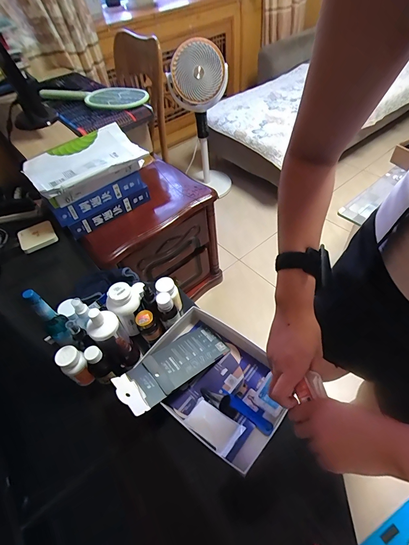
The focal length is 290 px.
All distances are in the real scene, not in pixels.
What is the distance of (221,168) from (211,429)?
1.806 m

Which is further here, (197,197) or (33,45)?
(33,45)

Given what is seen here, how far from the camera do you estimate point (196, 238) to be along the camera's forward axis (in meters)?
1.192

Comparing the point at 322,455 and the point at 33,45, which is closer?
the point at 322,455

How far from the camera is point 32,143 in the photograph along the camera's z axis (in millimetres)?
999

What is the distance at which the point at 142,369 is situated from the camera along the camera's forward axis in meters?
0.606

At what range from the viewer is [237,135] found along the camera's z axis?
1738mm

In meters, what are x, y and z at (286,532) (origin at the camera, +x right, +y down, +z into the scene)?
(0.271, 0.864, 0.964)

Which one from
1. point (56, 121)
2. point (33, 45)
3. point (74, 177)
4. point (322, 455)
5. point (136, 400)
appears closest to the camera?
point (322, 455)

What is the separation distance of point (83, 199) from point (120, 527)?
105.8 cm

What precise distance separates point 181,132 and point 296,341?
225.3 cm

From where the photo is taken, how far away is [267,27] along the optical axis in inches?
86.63

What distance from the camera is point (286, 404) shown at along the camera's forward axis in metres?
0.381

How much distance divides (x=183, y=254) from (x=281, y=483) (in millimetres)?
920

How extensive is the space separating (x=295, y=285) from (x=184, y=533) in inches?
41.23

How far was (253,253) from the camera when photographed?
158.2 cm

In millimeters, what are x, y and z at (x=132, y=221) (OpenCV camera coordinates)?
(-277, -197, 1122)

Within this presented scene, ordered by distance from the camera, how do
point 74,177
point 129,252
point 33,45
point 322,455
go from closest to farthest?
point 322,455 → point 74,177 → point 129,252 → point 33,45

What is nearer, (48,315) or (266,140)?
(48,315)

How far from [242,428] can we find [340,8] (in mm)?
583

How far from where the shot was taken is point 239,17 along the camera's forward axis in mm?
2137

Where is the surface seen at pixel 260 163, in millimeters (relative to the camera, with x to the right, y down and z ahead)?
(382, -737, 1966)

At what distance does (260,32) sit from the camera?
225.3cm
